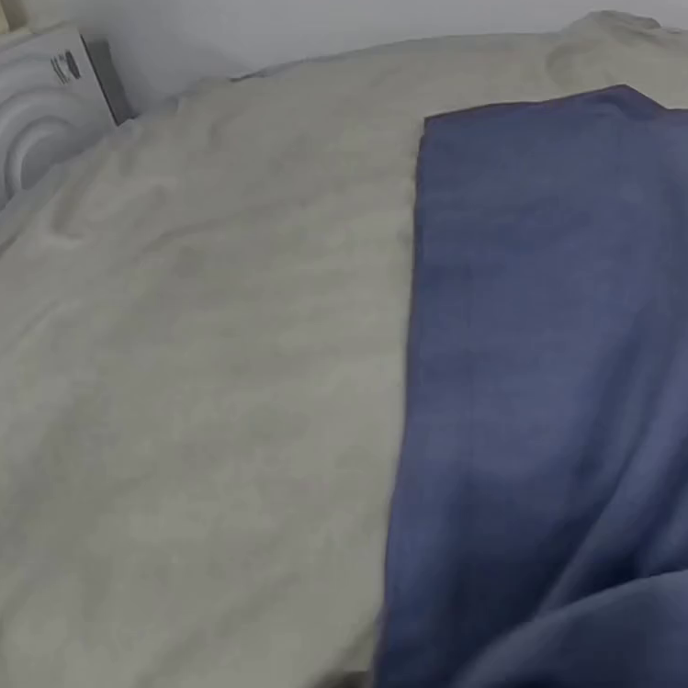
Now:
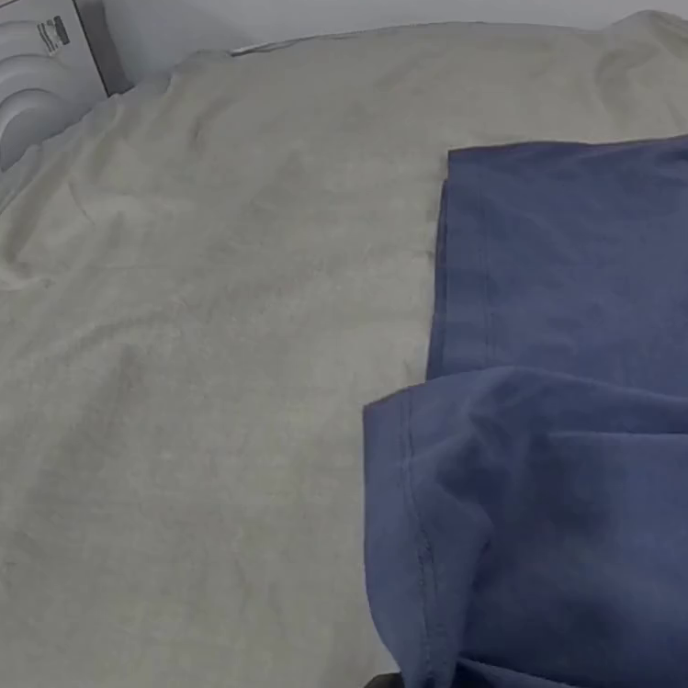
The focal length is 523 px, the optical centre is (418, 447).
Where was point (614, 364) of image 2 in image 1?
[546, 212]
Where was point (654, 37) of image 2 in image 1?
[605, 32]
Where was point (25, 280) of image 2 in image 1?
[78, 240]
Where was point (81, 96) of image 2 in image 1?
[92, 125]
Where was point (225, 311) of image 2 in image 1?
[259, 223]
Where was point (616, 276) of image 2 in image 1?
[550, 172]
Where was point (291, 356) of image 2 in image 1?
[312, 238]
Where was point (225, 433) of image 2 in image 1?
[265, 282]
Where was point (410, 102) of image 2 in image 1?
[392, 94]
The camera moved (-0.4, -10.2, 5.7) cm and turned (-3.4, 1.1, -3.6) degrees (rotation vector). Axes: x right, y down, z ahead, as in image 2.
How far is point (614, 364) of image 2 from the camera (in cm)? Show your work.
Same point in image 1: (546, 212)
Lens distortion: too large to triangulate
Depth ≈ 18.9 cm
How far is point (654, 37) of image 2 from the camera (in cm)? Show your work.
Same point in image 1: (605, 32)
Lens distortion: too large to triangulate
Depth ≈ 54.8 cm
